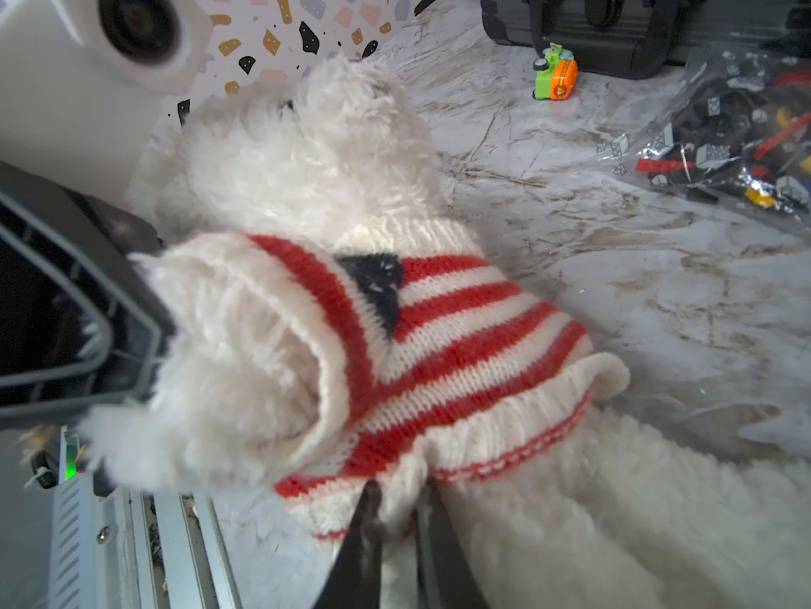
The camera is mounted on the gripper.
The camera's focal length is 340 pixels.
gripper opening for the green-and-orange toy truck:
3.5 centimetres.
longest extent of the green-and-orange toy truck:
5.1 centimetres.
